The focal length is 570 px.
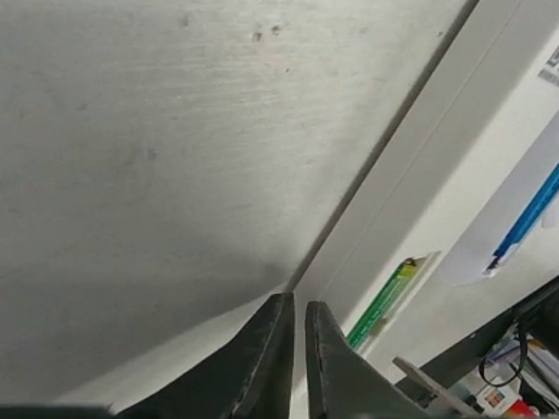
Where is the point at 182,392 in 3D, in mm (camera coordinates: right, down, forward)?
(-14, 27, 84)

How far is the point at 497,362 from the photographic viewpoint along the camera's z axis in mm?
568

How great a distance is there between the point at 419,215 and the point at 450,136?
0.020 meters

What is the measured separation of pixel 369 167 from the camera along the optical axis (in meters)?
0.142

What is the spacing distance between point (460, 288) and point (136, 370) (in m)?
0.212

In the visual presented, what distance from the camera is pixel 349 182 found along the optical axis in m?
0.141

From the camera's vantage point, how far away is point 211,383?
0.286 feet

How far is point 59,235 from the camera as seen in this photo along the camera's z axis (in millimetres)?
93

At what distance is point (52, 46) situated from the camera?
0.237ft

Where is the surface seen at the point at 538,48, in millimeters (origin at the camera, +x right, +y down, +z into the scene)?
(52, -32, 112)

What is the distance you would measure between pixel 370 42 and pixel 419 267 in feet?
0.229

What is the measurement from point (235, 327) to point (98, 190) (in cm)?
7.4

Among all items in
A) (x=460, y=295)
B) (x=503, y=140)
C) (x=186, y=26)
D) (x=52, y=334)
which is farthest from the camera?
(x=460, y=295)

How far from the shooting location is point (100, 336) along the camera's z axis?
118mm

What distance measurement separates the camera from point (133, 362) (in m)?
0.133

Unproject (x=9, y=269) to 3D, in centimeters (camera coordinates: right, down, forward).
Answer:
(-4.2, 1.0, 9.1)

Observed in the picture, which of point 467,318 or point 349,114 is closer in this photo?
point 349,114

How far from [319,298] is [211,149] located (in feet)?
0.216

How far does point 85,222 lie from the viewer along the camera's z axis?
0.095m

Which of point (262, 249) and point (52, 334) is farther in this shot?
point (262, 249)

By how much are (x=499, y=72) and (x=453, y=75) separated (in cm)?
1.0

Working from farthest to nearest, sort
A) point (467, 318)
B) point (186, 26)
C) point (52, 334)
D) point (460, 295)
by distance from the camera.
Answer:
point (467, 318) → point (460, 295) → point (52, 334) → point (186, 26)
